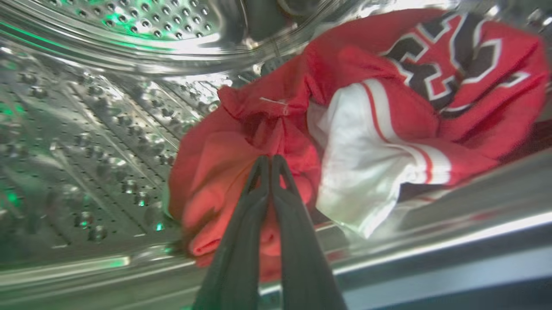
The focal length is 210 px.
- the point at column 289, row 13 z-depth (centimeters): 28
